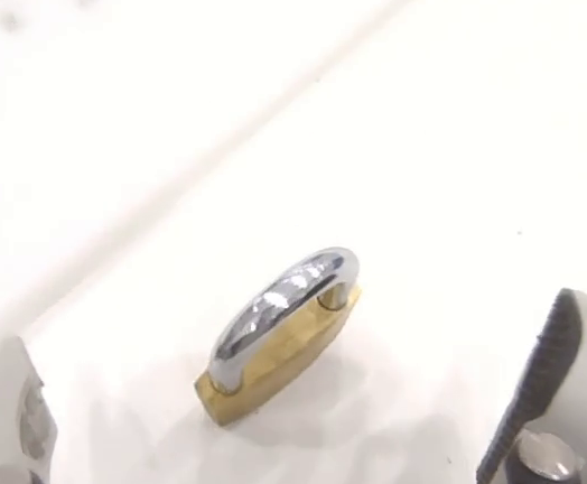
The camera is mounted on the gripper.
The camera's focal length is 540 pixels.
please estimate depth for pixel (33, 142)
Answer in cm.
18.2 centimeters, roughly.

please estimate depth for pixel (126, 30)
Answer in cm.
20.4 centimeters, roughly.

please estimate depth for pixel (387, 475)
Answer in cm.
14.4 centimeters, roughly.

